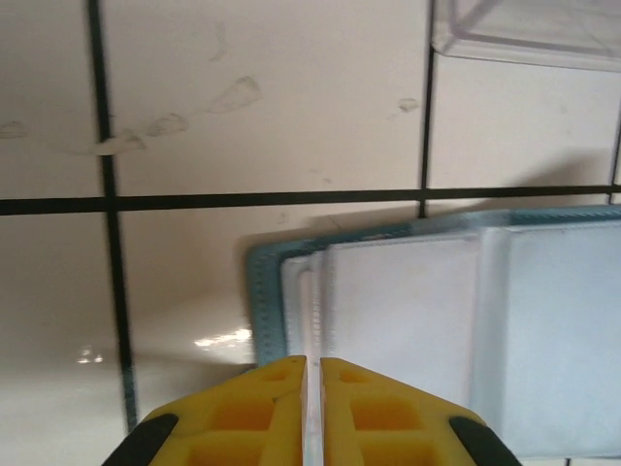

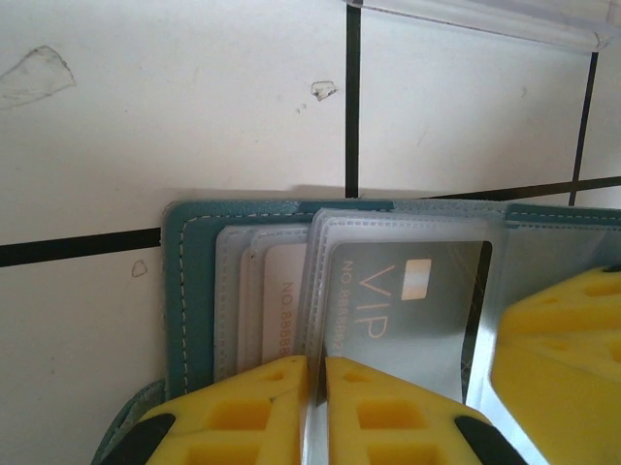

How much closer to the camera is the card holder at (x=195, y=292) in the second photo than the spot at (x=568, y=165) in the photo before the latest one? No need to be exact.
76mm

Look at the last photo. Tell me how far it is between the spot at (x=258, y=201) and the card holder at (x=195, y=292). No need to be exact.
24mm

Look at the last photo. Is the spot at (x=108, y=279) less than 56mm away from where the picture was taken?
no

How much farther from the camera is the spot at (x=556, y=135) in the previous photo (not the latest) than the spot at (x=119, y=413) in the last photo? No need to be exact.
69mm

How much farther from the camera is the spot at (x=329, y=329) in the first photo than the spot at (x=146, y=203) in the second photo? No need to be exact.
54mm

